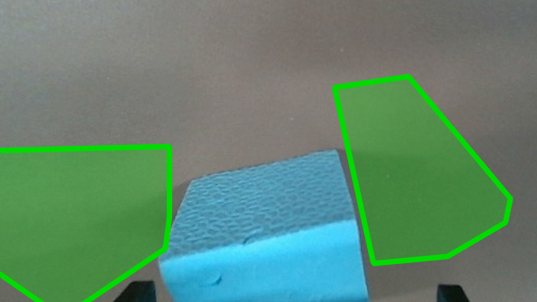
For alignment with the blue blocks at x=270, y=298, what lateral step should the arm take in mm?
left by 8 millimetres
